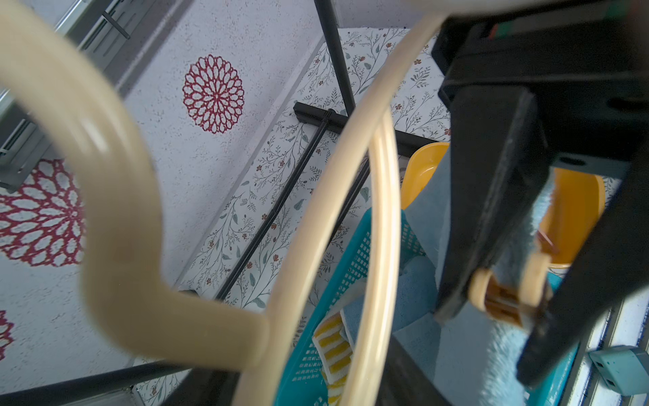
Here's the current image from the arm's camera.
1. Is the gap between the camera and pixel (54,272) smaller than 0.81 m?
yep
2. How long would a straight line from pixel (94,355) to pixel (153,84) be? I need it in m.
0.648 m
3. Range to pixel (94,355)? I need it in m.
0.579 m
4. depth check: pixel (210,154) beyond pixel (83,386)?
yep
